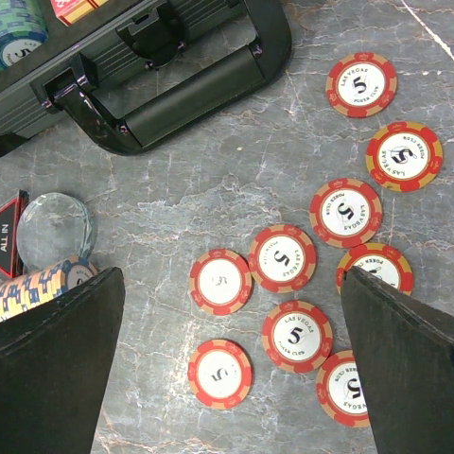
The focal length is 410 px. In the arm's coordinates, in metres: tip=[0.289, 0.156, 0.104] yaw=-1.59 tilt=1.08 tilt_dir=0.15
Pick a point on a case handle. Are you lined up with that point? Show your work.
Case handle: at (197, 90)
Going straight down, the gripper lands at: (279, 282)
Error right in the image ≈ -0.043 m
Error up in the image ≈ 0.114 m
Image right, in the arm's axes = (cos(yaw), sin(yaw)) = (cos(-1.59), sin(-1.59)) = (-0.019, -1.000)
Image up, in the arm's axes = (-sin(yaw), cos(yaw)) = (1.000, -0.019)
Move = error right × image right + error up × image up = -0.043 × (-0.019, -1.000) + 0.114 × (1.000, -0.019) = (0.115, 0.041) m
Goal = tip + move = (0.289, 0.156) + (0.115, 0.041) = (0.404, 0.197) m
Distance to move = √(0.115² + 0.041²) = 0.122 m
Lined up (within 0.02 m)? 0.122 ≥ 0.02, so no
